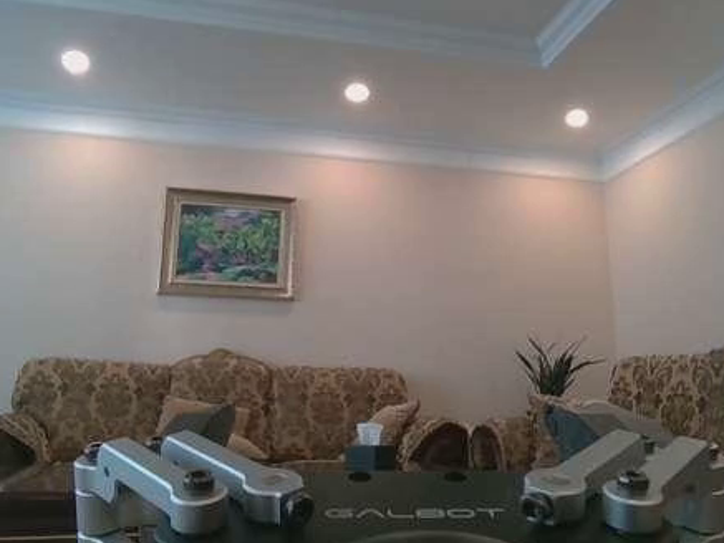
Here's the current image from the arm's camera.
> Estimate, in the real 3D scene, the distance from the surface at (691, 186) to the surface at (474, 207).
1.32 m.
> Does the surface at (691, 186) lie beyond 8 m of the camera?
No.
> Estimate the camera's range to the surface at (479, 81).
3.69 m.
> Would you say the surface at (431, 12) or the surface at (474, 207) is farther from the camera?
The surface at (474, 207).
